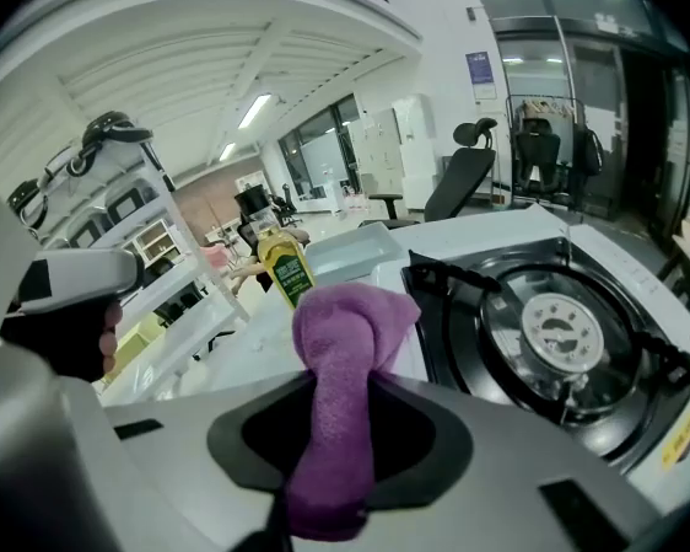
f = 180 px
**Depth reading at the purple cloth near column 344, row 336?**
Roughly 9.7 cm.

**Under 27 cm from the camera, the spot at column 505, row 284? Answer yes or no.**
Yes.

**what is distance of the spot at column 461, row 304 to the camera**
Roughly 13.4 cm.

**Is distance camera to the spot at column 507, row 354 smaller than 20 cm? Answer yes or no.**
Yes.

